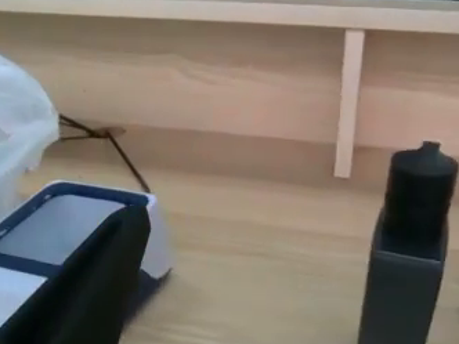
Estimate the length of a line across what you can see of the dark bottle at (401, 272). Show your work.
Actual size ≈ 3.2 cm
Edges: (369, 267), (441, 279)
Size in the image = √((441 − 369)² + (279 − 267)²) = 73 px
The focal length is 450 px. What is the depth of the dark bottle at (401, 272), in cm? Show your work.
Depth = focal length × actual size / size in the image = 450 × 3.2 / 73 = 19.7 cm
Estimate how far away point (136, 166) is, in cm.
54.4
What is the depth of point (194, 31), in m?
0.568
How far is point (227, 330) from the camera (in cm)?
31.1
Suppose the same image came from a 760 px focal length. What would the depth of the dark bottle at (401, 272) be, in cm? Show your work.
Depth = focal length × actual size / size in the image = 760 × 3.2 / 73 = 33.3 cm
